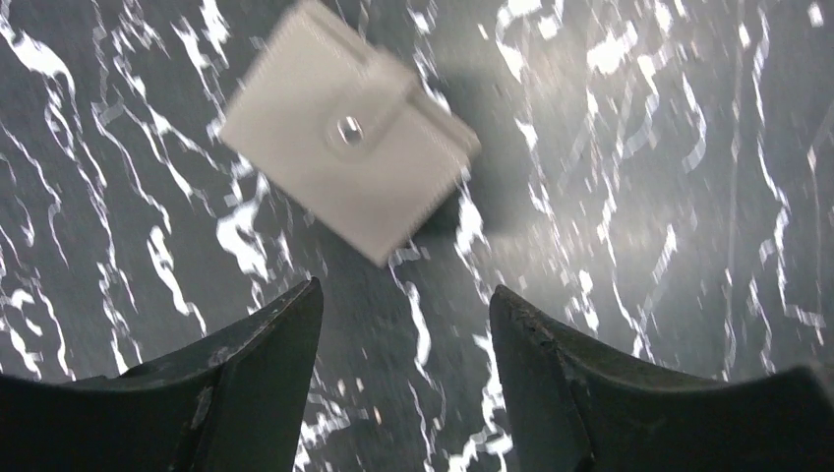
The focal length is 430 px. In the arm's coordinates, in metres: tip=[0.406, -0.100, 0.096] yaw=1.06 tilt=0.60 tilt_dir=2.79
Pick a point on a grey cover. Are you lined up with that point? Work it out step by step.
Grey cover: pixel (328, 92)
Spot straight below the gripper: (421, 232)
Offset right in the picture ≈ -0.041 m
Offset up in the picture ≈ 0.069 m
Picture right, in the arm's axes = (cos(yaw), sin(yaw)) = (cos(1.06), sin(1.06)) = (0.489, 0.872)
Picture up, in the arm's axes = (-sin(yaw), cos(yaw)) = (-0.872, 0.489)
Move = offset right × picture right + offset up × picture up = -0.041 × (0.489, 0.872) + 0.069 × (-0.872, 0.489) = (-0.080, -0.002) m
New position = tip + move = (0.406, -0.100) + (-0.080, -0.002) = (0.326, -0.102) m
Distance to move = √((-0.080)² + (-0.002)²) = 0.080 m
Lined up (within 0.02 m)? 0.080 ≥ 0.02, so no
